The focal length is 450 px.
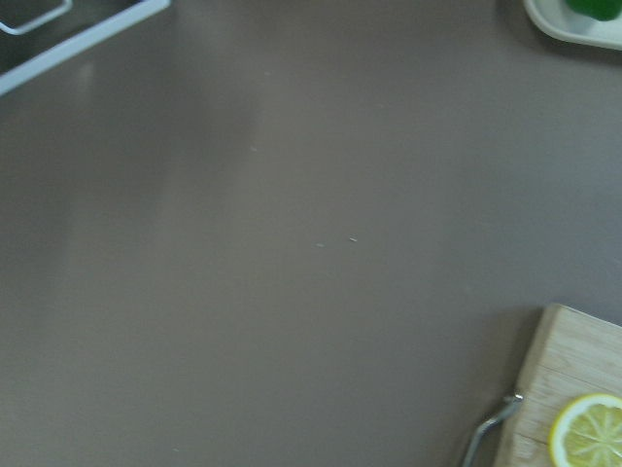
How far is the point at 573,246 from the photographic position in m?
0.299

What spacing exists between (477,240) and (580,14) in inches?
6.35

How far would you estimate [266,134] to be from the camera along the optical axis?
29.7 centimetres

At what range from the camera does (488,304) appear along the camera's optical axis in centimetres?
29.5

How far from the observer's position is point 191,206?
0.293 meters

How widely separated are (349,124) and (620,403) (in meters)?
0.244

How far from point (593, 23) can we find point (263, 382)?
322 millimetres

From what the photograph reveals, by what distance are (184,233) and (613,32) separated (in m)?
0.316

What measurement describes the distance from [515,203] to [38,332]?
31.9 cm

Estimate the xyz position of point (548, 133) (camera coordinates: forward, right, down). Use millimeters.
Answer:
(302, 159, -69)

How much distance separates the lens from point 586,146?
30.3cm

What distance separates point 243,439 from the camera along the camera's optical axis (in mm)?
286

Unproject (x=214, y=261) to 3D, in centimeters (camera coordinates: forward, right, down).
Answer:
(29.1, -6.3, 1.6)

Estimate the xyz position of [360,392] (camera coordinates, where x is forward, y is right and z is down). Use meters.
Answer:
(0.290, 0.031, 0.100)

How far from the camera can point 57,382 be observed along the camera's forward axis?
0.284m

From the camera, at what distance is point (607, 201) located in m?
0.302

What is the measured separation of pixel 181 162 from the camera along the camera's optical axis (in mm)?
294

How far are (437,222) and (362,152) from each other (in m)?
0.068
